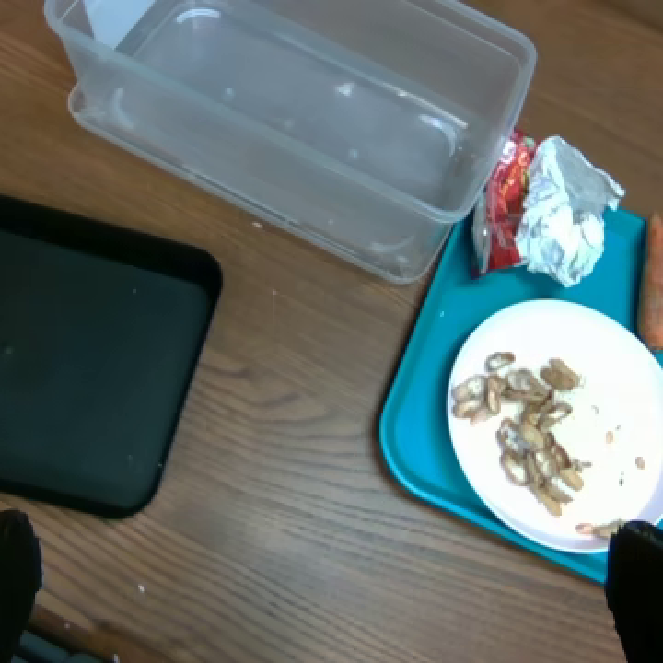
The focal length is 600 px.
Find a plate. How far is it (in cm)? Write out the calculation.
Location: (621, 431)
Opposite edges: (505, 308), (613, 517)
Size in pixels = √((613 - 505)² + (517 - 308)²) = 235 px
True size ≈ 17.1 cm
Distance = focal length × true size / size in pixels = 600 × 17.1 / 235 = 43.7 cm
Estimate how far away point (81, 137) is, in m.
0.473
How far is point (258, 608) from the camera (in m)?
0.380
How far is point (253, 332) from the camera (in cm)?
44.1
